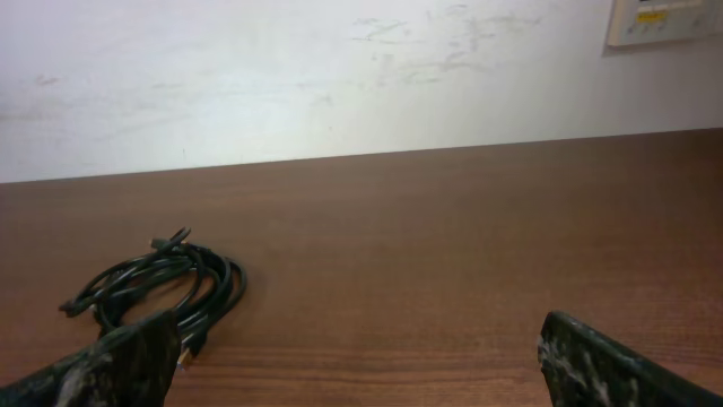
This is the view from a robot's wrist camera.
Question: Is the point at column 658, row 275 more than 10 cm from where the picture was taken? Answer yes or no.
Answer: Yes.

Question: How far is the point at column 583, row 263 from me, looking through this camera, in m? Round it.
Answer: 0.35 m.

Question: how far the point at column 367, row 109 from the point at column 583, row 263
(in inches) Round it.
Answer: 15 in.

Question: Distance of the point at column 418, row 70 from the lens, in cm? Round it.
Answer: 56 cm.

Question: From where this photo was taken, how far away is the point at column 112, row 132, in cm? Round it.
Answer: 63 cm.

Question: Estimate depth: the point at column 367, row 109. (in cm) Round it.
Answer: 59 cm.

